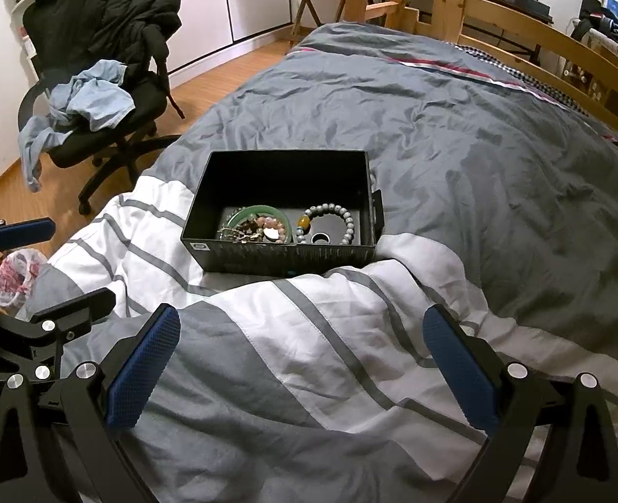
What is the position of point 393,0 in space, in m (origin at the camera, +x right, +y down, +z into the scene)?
(0.269, -0.760, 0.644)

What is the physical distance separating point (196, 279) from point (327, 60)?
515mm

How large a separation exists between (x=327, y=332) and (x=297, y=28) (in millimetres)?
2418

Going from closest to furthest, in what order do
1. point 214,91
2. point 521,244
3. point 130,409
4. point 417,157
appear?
point 130,409, point 521,244, point 417,157, point 214,91

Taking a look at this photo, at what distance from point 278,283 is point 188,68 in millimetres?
2153

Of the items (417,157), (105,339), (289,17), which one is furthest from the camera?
(289,17)

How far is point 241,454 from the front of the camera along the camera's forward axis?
0.501 ft

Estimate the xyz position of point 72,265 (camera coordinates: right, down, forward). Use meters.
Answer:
(-0.262, 0.022, 0.254)

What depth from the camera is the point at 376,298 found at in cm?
21.4

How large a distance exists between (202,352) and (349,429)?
0.422ft

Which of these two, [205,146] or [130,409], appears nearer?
[130,409]

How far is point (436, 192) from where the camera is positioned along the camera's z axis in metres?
0.271

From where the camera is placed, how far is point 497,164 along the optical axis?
34.7 centimetres

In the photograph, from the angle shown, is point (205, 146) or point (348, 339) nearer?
point (348, 339)

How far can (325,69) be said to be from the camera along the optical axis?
50.7 cm

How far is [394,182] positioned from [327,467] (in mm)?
298

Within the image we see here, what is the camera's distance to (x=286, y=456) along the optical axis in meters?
0.169

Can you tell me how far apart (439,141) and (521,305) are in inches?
9.71

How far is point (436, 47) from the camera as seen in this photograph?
50.6cm

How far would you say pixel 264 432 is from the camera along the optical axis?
0.556 ft

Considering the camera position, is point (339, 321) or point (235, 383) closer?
point (235, 383)

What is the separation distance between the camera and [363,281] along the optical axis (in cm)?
22.2

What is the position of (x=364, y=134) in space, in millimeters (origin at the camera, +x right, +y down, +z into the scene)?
(82, -169, 406)
